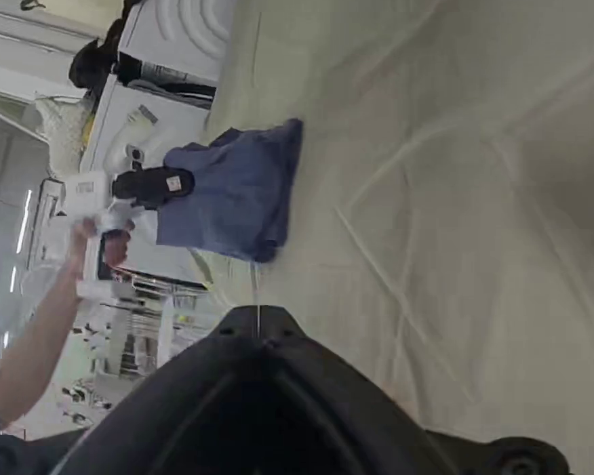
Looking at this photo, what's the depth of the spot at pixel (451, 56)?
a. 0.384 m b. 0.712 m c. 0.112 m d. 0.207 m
d
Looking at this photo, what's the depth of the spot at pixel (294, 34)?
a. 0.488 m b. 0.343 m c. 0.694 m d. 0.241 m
a
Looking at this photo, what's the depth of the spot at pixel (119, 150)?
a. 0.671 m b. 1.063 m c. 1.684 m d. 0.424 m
b
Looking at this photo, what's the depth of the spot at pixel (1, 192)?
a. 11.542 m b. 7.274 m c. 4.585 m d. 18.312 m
c
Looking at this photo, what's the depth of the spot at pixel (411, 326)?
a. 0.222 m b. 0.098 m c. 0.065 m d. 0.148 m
a
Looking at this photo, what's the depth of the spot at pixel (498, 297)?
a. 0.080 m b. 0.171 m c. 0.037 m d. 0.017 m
b
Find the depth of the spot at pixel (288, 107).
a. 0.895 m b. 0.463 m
b
